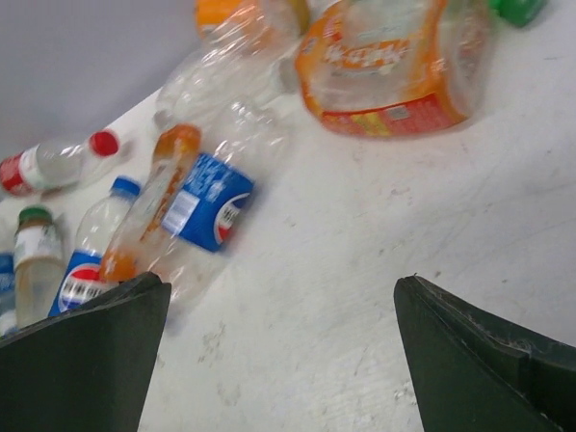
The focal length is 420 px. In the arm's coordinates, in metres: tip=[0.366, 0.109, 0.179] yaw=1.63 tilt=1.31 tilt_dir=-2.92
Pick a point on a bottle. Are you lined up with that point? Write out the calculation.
Bottle: pixel (83, 284)
Where the gripper would land if it went straight down: (411, 339)
Offset right in the image ≈ -0.306 m
Offset up in the image ≈ 0.068 m
Image right, in the arm's axes = (cos(yaw), sin(yaw)) = (cos(1.63), sin(1.63)) = (-0.059, 0.998)
Image up, in the arm's axes = (-sin(yaw), cos(yaw)) = (-0.998, -0.059)
Move = offset right * image right + offset up * image up = -0.306 * (-0.059, 0.998) + 0.068 * (-0.998, -0.059) = (-0.050, -0.309) m
Goal = tip + move = (0.366, 0.109) + (-0.050, -0.309) = (0.316, -0.200) m
Length of the move = sqrt((-0.050)^2 + (-0.309)^2) = 0.313 m
Lined up (within 0.02 m)? 0.313 >= 0.02, so no
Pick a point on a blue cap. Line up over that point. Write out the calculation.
Blue cap: pixel (125, 185)
Where the gripper would land if it went straight down: (411, 339)
Offset right in the image ≈ -0.288 m
Offset up in the image ≈ 0.183 m
Image right, in the arm's axes = (cos(yaw), sin(yaw)) = (cos(1.63), sin(1.63)) = (-0.059, 0.998)
Image up, in the arm's axes = (-sin(yaw), cos(yaw)) = (-0.998, -0.059)
Move = offset right * image right + offset up * image up = -0.288 * (-0.059, 0.998) + 0.183 * (-0.998, -0.059) = (-0.166, -0.298) m
Goal = tip + move = (0.366, 0.109) + (-0.166, -0.298) = (0.200, -0.189) m
Length of the move = sqrt((-0.166)^2 + (-0.298)^2) = 0.341 m
Already lined up (within 0.02 m)? 0.341 >= 0.02, so no
